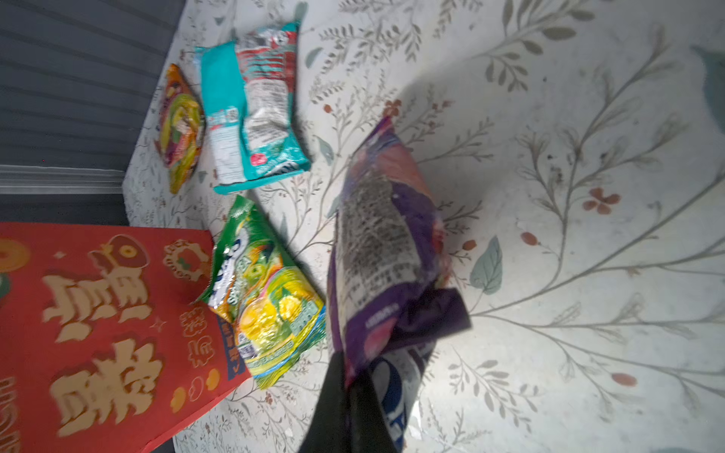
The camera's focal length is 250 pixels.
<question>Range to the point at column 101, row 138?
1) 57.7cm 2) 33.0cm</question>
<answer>1</answer>
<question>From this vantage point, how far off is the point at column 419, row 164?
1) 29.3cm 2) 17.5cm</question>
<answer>2</answer>
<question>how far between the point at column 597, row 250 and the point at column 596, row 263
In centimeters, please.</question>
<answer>0.6cm</answer>
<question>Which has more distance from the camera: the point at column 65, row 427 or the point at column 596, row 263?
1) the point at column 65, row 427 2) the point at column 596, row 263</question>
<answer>1</answer>
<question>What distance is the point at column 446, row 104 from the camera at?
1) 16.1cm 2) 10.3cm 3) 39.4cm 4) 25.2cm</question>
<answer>1</answer>
